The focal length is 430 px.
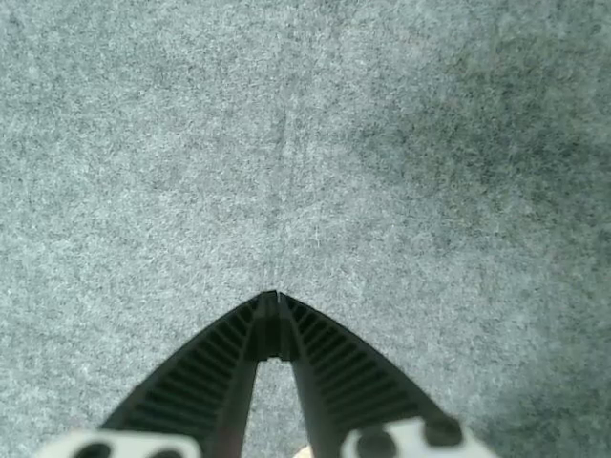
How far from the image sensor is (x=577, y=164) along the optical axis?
0.656 feet

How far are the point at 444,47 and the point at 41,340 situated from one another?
272 millimetres

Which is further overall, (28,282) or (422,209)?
(28,282)

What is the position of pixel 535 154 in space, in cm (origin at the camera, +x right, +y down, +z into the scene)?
(10.8, -3.5, 20.2)

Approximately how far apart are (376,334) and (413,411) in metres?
0.143

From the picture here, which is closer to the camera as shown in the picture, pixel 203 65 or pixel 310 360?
pixel 310 360

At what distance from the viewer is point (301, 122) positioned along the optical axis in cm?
21.5

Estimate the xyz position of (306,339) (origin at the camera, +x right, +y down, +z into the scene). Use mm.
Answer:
(1, 28, 110)

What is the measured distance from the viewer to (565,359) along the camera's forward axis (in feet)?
0.697

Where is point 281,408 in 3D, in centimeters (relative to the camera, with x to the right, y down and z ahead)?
(-1.2, 9.9, 23.8)

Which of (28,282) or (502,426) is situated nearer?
(502,426)

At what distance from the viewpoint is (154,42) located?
0.720ft

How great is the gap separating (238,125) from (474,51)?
0.384 ft

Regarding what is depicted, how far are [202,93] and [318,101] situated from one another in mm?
59

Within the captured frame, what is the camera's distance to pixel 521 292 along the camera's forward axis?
0.694ft

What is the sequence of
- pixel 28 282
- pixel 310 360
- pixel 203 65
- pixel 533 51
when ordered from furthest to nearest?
pixel 28 282, pixel 203 65, pixel 533 51, pixel 310 360

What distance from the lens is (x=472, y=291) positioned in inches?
8.43

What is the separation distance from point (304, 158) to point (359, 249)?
54 millimetres

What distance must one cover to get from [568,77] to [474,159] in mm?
53

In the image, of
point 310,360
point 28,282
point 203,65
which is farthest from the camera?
point 28,282

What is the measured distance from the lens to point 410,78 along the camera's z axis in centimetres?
20.4

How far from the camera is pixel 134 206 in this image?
0.235 m

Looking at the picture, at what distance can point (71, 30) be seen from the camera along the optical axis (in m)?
0.224
